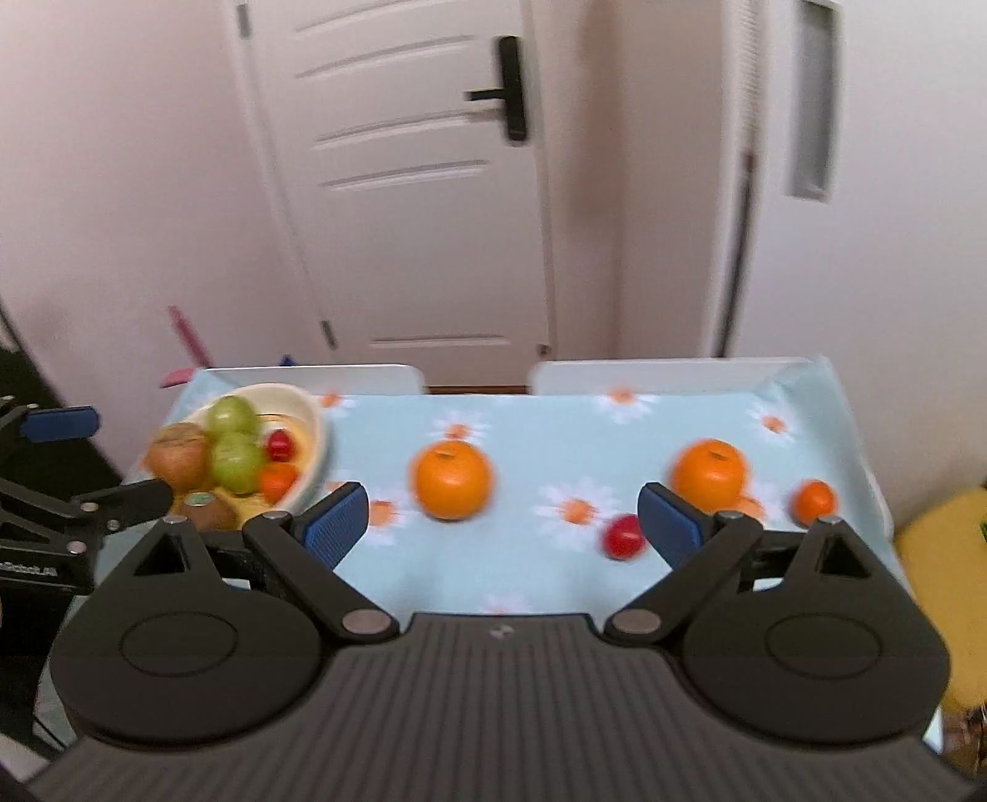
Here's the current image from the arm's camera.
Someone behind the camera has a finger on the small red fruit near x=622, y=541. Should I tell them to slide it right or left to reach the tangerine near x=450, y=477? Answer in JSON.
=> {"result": "left"}
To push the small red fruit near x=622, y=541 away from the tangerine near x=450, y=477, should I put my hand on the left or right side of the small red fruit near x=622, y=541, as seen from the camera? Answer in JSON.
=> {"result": "left"}
